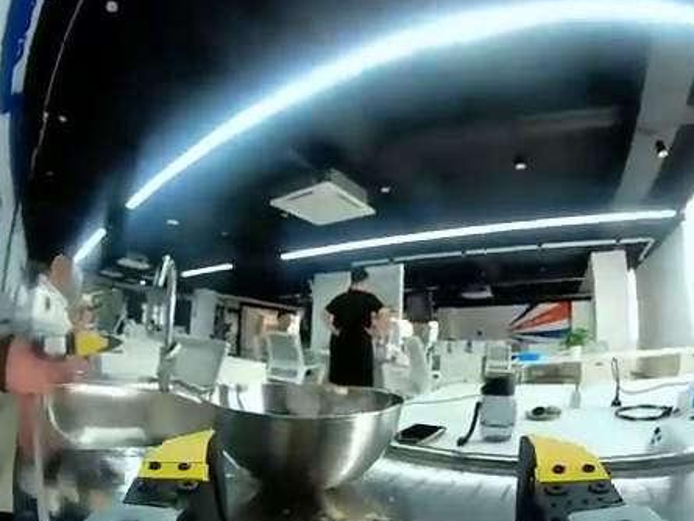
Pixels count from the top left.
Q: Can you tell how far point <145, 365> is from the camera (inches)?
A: It's about 65.3 inches away.
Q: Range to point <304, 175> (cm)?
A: 332.1 centimetres or so.
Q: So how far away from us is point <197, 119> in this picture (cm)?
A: About 250.6 centimetres.
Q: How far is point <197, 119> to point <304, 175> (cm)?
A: approx 126.1 centimetres
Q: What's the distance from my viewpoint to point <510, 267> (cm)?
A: Its depth is about 471.0 centimetres.
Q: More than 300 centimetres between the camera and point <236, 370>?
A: No
